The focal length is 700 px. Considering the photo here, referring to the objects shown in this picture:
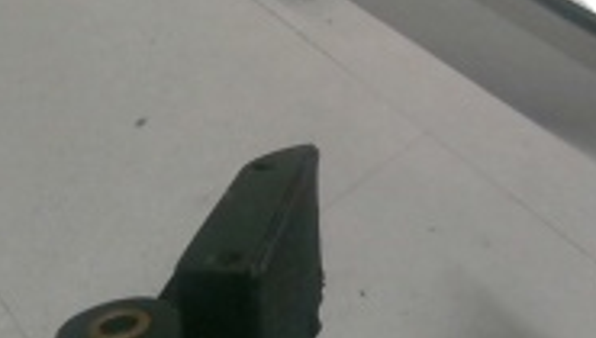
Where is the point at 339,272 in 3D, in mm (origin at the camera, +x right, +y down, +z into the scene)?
(9, 21, 145)

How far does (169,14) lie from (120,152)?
0.163 feet

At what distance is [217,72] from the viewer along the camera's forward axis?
18.6 cm

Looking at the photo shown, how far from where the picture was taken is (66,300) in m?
0.150

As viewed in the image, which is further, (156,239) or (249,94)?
(249,94)

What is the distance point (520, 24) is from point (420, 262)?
8.0 centimetres

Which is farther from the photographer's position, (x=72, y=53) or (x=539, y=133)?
(x=72, y=53)

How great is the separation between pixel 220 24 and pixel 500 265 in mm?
104

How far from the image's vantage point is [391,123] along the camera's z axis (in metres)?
0.167

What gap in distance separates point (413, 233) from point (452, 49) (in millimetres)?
58

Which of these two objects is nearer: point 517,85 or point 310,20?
point 517,85

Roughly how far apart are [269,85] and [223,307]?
114mm

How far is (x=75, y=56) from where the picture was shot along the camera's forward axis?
19.6cm

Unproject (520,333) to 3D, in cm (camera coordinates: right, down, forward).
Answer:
(4.3, 3.2, 13.0)

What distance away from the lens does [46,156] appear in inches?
6.90

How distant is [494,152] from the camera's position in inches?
6.21

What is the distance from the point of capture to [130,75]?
189 mm

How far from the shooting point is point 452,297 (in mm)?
137

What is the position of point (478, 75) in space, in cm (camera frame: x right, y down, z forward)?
(4.6, -2.4, 17.4)

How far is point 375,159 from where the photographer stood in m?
0.162

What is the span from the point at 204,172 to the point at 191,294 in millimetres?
95
